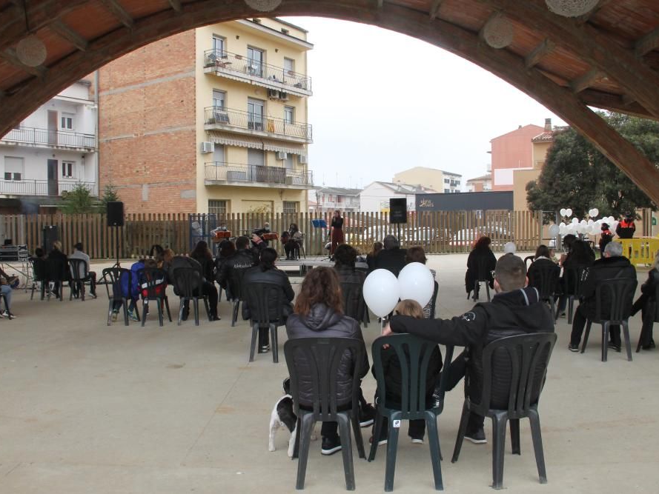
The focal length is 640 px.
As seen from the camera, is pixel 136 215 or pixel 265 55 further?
pixel 265 55

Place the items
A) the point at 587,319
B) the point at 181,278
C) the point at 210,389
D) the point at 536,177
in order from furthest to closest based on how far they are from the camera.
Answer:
the point at 536,177
the point at 181,278
the point at 587,319
the point at 210,389

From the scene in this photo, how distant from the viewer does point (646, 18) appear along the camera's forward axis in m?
8.25

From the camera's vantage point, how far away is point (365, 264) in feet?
30.7

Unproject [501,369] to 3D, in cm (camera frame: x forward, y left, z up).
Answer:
(340, -92, -66)

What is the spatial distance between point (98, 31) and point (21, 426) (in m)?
8.40

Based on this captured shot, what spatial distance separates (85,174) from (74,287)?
26.2m

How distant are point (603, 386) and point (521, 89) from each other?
696 cm

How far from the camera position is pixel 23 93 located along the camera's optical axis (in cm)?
1114

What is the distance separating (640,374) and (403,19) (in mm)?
7486

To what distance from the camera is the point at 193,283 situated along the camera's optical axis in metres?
8.51

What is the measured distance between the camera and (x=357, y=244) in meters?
24.1

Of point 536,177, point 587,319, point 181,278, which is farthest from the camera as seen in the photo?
point 536,177

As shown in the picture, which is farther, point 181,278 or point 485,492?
point 181,278

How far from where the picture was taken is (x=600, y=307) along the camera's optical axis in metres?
6.38

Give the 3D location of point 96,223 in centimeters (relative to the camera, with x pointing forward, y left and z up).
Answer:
(2398, 879, 90)

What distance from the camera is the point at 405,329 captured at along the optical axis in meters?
3.25

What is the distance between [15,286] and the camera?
1284 centimetres

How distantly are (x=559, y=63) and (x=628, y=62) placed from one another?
2.24 meters

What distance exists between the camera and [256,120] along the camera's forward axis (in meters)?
35.6

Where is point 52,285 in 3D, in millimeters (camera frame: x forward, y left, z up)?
(12785, 5584, -776)

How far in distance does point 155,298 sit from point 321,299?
17.4 ft
